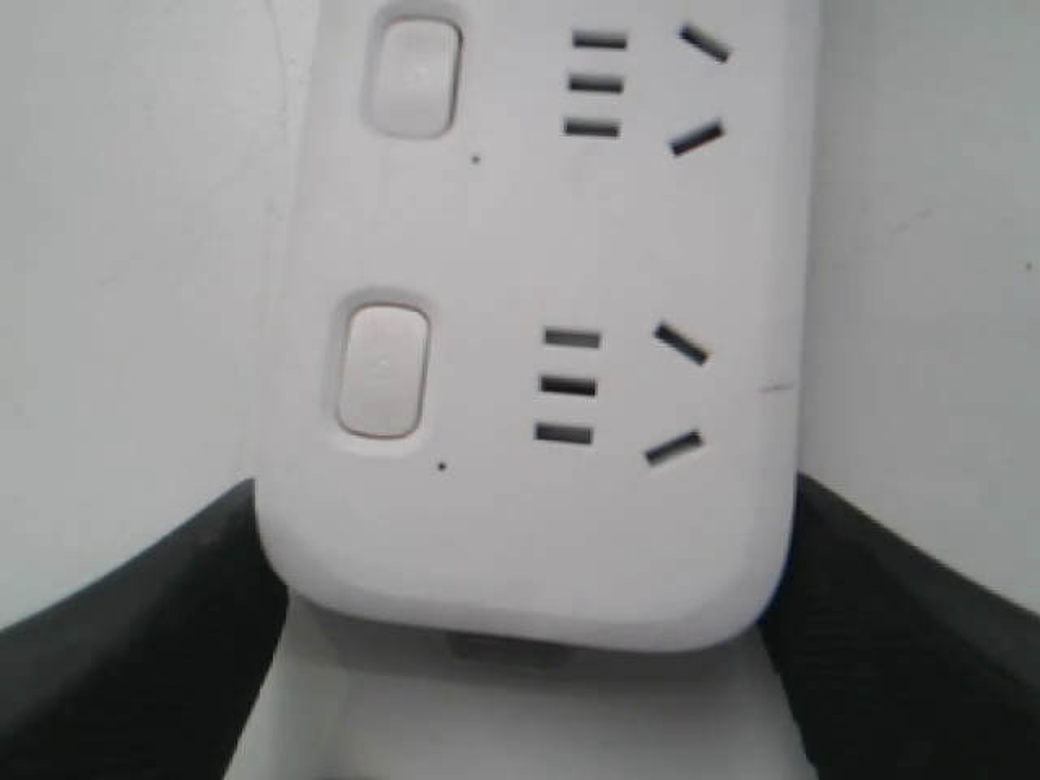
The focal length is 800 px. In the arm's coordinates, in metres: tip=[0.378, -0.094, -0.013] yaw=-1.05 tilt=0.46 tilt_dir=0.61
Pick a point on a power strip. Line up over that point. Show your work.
Power strip: at (537, 537)
Going straight down, the gripper lands at: (528, 567)
Gap right in the image ≈ 0.002 m
Gap up in the image ≈ 0.008 m
Image right, in the arm's axes = (cos(yaw), sin(yaw)) = (cos(-1.05), sin(-1.05)) = (0.498, -0.867)
Image up, in the arm's axes = (-sin(yaw), cos(yaw)) = (0.867, 0.498)
Move = gap right · image right + gap up · image up = 0.002 · (0.498, -0.867) + 0.008 · (0.867, 0.498) = (0.008, 0.002) m
New position = tip + move = (0.378, -0.094) + (0.008, 0.002) = (0.386, -0.092) m
Distance to move = √(0.008² + 0.002²) = 0.008 m
Lined up before moving (within 0.02 m)? 0.008 < 0.02, so yes
